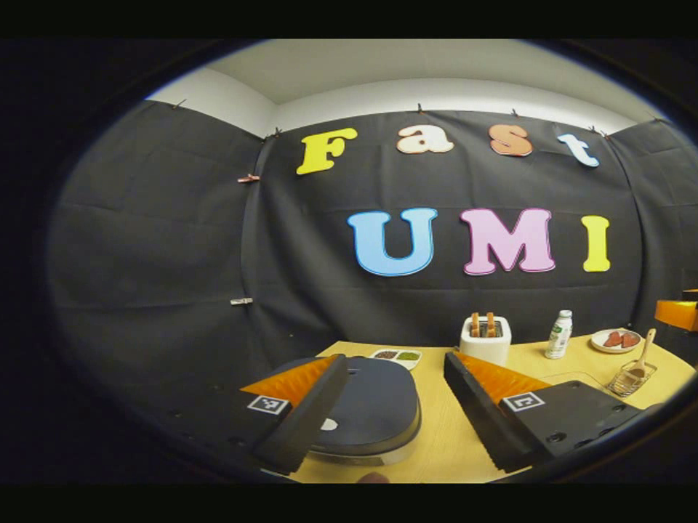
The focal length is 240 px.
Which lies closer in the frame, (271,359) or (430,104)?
(430,104)

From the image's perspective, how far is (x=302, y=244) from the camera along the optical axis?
0.92m

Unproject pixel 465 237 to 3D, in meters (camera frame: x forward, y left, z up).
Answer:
(0.736, -0.407, 0.100)

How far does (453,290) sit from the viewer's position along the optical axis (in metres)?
0.75

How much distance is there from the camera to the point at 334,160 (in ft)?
2.91

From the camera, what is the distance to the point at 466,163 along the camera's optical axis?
73.0cm

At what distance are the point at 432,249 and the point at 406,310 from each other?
0.27 m

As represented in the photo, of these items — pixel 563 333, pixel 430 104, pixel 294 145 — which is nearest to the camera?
pixel 563 333

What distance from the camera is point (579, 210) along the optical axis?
1.627ft

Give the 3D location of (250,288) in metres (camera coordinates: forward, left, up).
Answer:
(1.002, 0.461, -0.135)

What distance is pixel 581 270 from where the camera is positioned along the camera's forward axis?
50.3 centimetres

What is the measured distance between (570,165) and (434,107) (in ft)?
2.13

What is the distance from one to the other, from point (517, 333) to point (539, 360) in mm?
195

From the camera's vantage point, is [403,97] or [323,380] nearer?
[323,380]

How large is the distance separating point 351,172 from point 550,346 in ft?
3.28

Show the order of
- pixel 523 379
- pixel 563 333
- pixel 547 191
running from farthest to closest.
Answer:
pixel 547 191 → pixel 563 333 → pixel 523 379

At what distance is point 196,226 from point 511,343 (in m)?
1.35

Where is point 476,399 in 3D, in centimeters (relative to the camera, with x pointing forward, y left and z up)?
(6.5, -4.6, -6.2)

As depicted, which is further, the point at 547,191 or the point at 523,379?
the point at 547,191

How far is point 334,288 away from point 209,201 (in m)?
0.71

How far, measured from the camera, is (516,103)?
1.906ft

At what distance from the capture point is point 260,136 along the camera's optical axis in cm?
109.1

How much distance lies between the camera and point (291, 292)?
0.96 metres
